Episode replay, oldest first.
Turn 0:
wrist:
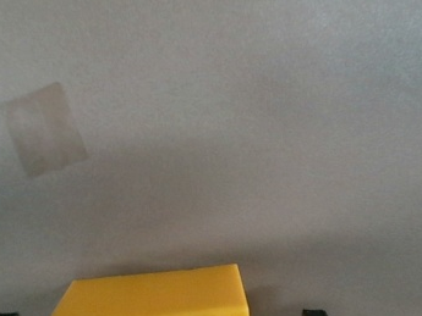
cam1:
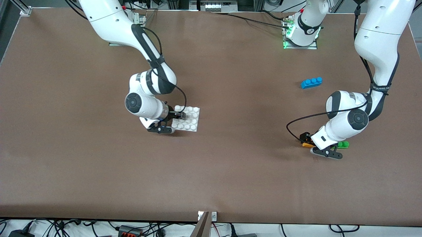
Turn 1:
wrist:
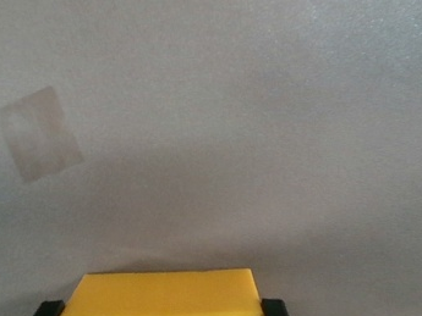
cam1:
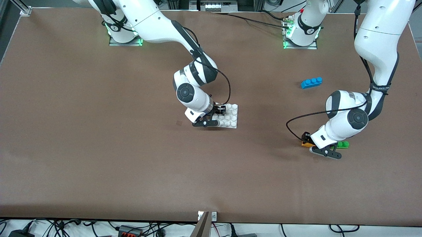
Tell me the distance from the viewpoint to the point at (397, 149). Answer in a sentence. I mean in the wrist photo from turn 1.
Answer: The distance from the camera to the point at (397, 149) comes out to 0.177 metres.
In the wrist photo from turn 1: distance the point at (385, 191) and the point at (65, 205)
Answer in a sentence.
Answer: The straight-line distance between the point at (385, 191) and the point at (65, 205) is 0.118 metres.
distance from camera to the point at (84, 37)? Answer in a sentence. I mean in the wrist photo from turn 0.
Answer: The point at (84, 37) sits 0.166 metres from the camera.
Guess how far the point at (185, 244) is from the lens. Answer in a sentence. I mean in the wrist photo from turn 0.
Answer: In camera coordinates, the point at (185, 244) has a depth of 0.177 metres.
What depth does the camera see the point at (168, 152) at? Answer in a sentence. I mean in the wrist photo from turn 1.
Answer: The distance between the lens and the point at (168, 152) is 0.172 metres.
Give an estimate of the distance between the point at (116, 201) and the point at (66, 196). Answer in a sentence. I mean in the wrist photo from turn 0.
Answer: The actual distance between the point at (116, 201) and the point at (66, 196) is close to 0.018 metres.
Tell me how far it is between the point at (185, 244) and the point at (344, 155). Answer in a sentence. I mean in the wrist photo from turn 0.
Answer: Going straight from the point at (185, 244) to the point at (344, 155) covers 0.067 metres.
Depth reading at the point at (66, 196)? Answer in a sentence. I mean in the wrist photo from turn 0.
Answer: The distance from the camera to the point at (66, 196) is 0.173 metres.
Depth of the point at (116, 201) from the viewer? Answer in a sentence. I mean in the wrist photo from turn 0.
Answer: The point at (116, 201) has a depth from the camera of 0.174 metres.
